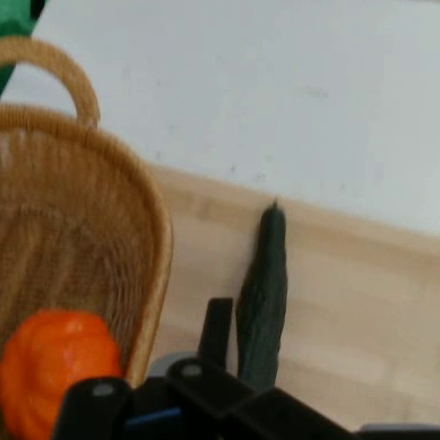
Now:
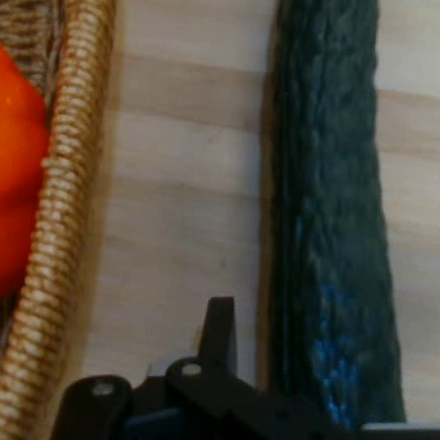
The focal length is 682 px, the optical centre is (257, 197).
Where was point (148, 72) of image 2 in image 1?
[162, 335]
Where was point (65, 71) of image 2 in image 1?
[138, 343]
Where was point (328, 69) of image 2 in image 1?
[255, 350]
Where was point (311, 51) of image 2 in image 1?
[248, 339]
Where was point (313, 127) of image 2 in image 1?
[245, 378]
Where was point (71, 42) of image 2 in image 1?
[143, 330]
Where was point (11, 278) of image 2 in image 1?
hidden
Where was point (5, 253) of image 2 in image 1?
hidden
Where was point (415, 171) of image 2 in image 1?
hidden
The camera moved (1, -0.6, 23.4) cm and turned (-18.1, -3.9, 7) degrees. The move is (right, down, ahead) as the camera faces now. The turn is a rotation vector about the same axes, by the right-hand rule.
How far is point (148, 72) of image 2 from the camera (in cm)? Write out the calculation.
Match in image 1: (162, 335)
Lens distortion: small
With the camera's turn undone = (162, 335) rotated by (18.1, 3.9, -7) degrees = (214, 125)
Shift in x = 214 - 148 = 66 px
Pixels from centre = 214 - 257 = -43 px
Depth = (focal length × move right - pixels from centre × move ahead) / shift = (682 × 1 - (-43) × 23.4) / 66 = (682 - (-1006.2)) / 66 = 1688.2 / 66 = 25.6 cm
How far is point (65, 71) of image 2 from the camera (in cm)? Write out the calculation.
Match in image 1: (138, 343)
Lens distortion: small
With the camera's turn undone = (138, 343) rotated by (18.1, 3.9, -7) degrees = (193, 135)
Shift in x = 193 - 65 = 128 px
Pixels from centre = 193 - 257 = -64 px
Depth = (focal length × move right - pixels from centre × move ahead) / shift = (682 × 1 - (-64) × 23.4) / 128 = (682 - (-1497.6)) / 128 = 2179.6 / 128 = 17.0 cm
